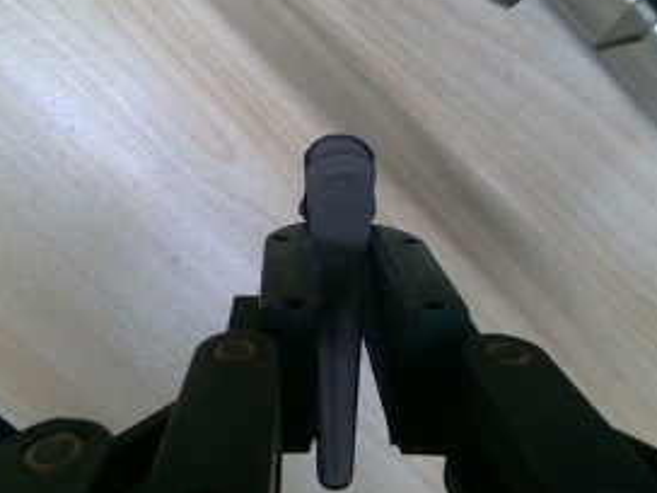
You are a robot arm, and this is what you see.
### Range to the thin grey tapered tube at pixel x=339, y=184?
3 inches.

### Does the spot at pixel x=175, y=126 appear deeper in the image than the spot at pixel x=650, y=433? Yes or no?
No.

### camera to the spot at pixel x=508, y=56 distance pls
7 inches.

